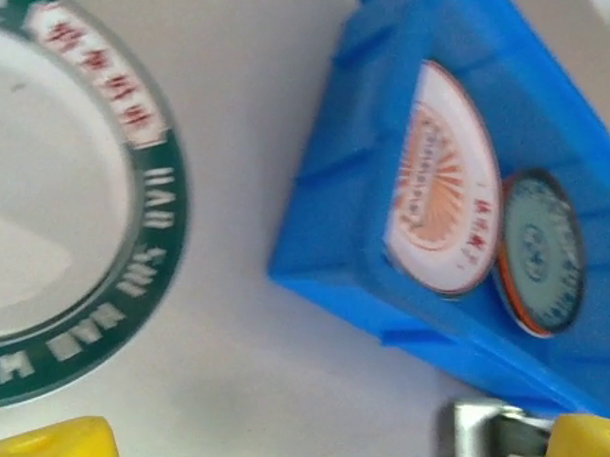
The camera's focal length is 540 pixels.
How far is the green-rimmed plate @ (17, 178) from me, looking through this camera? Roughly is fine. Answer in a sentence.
It's about 9 inches away.
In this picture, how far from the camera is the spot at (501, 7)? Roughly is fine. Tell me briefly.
14 inches from the camera.
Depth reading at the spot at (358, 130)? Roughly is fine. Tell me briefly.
About 12 inches from the camera.
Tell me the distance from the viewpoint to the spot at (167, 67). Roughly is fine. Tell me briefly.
12 inches or so.
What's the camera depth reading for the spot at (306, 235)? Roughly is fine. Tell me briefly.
12 inches.
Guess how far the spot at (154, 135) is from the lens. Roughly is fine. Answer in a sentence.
I'd estimate 11 inches.
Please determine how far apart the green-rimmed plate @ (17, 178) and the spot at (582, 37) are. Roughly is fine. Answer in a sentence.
My estimate is 22 inches.
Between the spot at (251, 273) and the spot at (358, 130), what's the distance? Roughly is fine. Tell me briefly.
Roughly 4 inches.
